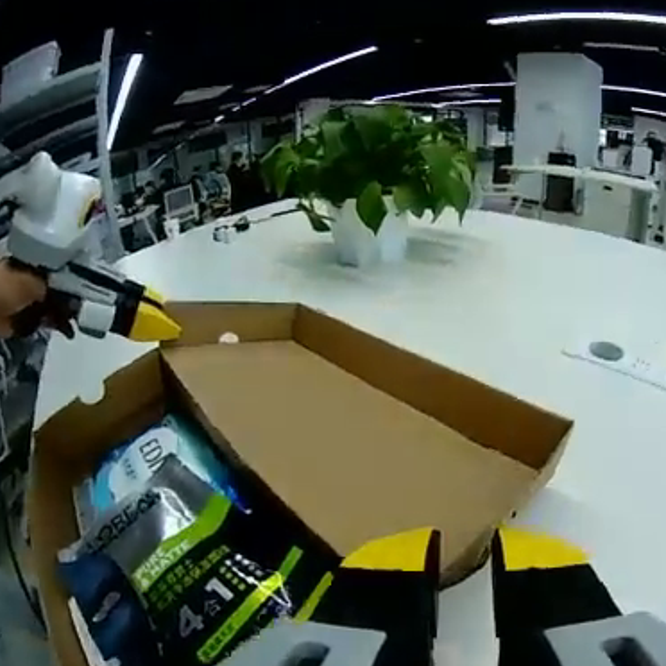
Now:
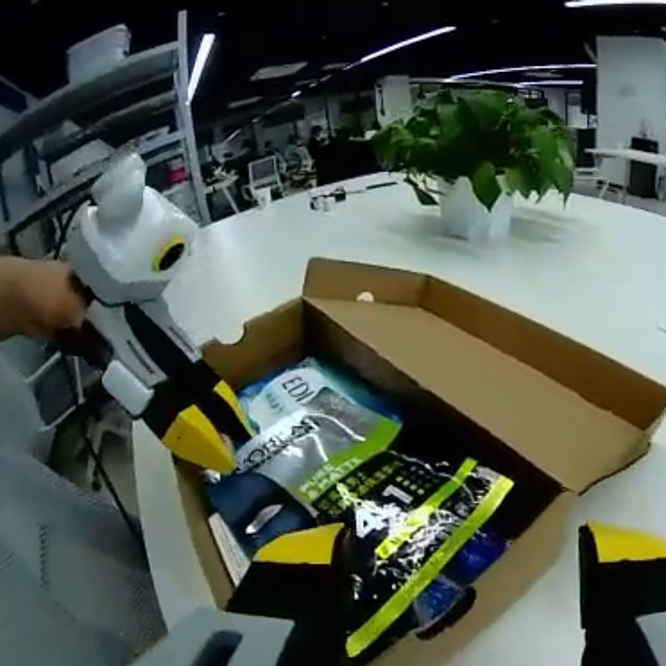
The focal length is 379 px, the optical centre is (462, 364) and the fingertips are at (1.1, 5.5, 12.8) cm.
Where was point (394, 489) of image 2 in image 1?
[216, 583]
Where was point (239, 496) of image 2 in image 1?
[87, 580]
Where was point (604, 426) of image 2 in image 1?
[489, 470]
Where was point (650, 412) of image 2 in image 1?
[546, 448]
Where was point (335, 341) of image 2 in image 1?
[185, 397]
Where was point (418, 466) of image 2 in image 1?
[242, 555]
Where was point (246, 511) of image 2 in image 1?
[93, 597]
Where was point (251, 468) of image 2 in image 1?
[100, 547]
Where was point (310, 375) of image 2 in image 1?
[166, 436]
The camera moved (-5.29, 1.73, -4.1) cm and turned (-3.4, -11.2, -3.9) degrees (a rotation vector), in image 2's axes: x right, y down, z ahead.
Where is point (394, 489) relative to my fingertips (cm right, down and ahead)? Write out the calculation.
Match in image 1: (216, 583)
Lens distortion: too large to triangulate
Depth ≈ 18.4 cm
Right of the camera ≈ -3.5 cm
Down from the camera ≈ 6.4 cm
Offset = (right, down, depth) - fingertips = (-3.5, 6.4, 18.4) - (1.1, 5.5, 12.8) = (-4.6, 0.9, 5.6) cm
Is that point where the fingertips would close? no
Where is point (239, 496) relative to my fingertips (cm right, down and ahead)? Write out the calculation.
Match in image 1: (87, 580)
Lens distortion: too large to triangulate
Depth ≈ 17.9 cm
Right of the camera ≈ -12.8 cm
Down from the camera ≈ 7.6 cm
Offset = (right, down, depth) - fingertips = (-12.8, 7.6, 17.9) - (1.1, 5.5, 12.8) = (-13.9, 2.1, 5.1) cm
Is that point where the fingertips would close? no
